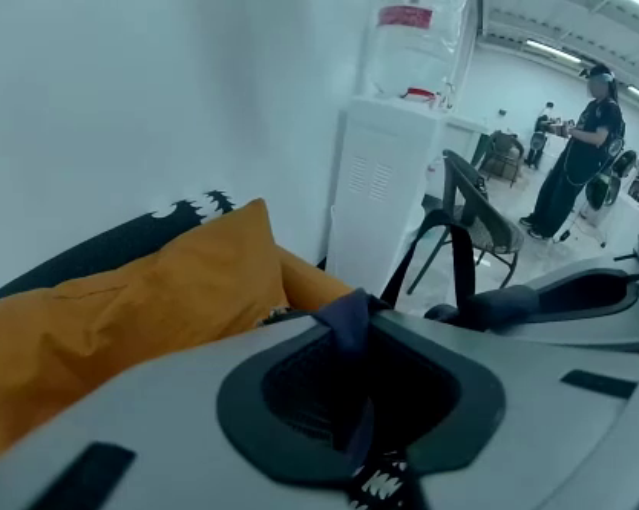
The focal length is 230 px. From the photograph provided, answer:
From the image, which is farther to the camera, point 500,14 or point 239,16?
point 500,14

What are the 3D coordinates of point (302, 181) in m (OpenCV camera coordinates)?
(-0.054, -0.220, 0.680)

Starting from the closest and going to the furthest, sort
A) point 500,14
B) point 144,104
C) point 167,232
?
point 144,104
point 167,232
point 500,14

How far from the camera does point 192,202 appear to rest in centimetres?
40.4

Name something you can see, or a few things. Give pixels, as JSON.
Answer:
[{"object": "person", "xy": [581, 158]}]

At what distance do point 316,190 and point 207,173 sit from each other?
0.40m

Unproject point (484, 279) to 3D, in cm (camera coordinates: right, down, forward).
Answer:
(101.8, 19.7, 126.7)

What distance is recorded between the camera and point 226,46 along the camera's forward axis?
0.30m

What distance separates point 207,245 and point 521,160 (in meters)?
3.91

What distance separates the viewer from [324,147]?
67.5 centimetres

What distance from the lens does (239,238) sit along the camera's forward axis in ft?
1.19

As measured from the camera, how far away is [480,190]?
0.90 metres

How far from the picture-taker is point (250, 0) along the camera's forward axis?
261 mm

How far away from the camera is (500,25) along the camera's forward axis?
6.847ft

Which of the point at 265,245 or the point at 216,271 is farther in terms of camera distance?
the point at 265,245

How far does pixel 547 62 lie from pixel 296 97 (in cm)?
563.3

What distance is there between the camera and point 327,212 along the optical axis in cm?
88.9

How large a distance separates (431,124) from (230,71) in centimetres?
50.0
